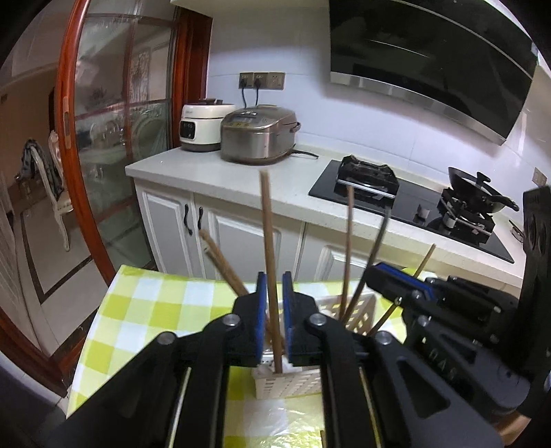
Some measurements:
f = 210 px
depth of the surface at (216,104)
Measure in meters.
0.837 m

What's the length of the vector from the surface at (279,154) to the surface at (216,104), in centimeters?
41.0 cm

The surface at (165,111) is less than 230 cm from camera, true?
yep

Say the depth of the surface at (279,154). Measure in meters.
0.774 m

